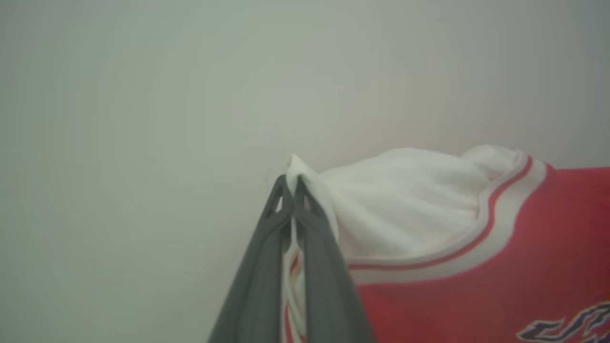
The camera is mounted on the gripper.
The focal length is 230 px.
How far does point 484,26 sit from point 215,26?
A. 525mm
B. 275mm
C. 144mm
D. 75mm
B.

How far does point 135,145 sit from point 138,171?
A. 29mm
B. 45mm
A.

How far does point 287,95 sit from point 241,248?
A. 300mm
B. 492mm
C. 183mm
C.

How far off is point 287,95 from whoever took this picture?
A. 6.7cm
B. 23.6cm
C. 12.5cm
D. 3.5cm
B.

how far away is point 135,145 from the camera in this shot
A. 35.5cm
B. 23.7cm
B.

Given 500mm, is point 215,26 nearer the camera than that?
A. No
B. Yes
B.

